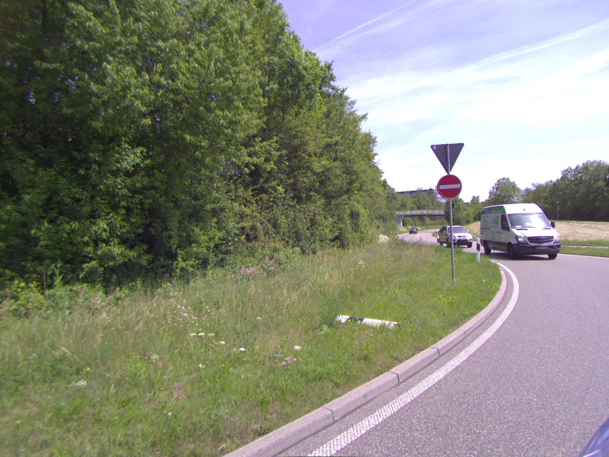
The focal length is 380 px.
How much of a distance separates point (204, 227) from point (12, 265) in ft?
15.3

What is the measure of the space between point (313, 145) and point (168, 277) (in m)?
11.6

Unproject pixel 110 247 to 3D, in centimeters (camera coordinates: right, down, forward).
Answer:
(-448, 43, 901)

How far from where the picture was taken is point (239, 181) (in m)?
18.5

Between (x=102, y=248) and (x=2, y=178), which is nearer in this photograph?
(x=102, y=248)

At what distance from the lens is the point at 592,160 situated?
73.3m

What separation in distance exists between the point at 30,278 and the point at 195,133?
4.61 metres

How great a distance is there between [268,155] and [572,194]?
80.2 meters

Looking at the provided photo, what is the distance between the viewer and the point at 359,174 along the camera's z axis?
2588 cm

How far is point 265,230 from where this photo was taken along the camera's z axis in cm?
1677

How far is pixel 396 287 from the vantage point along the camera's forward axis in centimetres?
895

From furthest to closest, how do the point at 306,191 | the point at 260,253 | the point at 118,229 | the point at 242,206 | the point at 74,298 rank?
the point at 306,191
the point at 260,253
the point at 242,206
the point at 118,229
the point at 74,298

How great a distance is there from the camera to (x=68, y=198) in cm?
865

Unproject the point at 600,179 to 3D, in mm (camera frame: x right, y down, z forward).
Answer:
(57120, -9186, 70219)

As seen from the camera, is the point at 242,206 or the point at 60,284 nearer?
the point at 60,284

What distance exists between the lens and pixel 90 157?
28.5ft

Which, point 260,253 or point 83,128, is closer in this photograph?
point 83,128

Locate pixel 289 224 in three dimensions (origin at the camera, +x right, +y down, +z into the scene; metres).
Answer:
(-0.69, -0.18, 17.87)

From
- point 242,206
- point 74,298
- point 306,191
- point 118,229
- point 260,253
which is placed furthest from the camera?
point 306,191

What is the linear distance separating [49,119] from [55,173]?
72.4 inches

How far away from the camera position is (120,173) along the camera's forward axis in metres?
9.01

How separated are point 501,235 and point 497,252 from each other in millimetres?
3042

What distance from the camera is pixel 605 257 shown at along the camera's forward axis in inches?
608
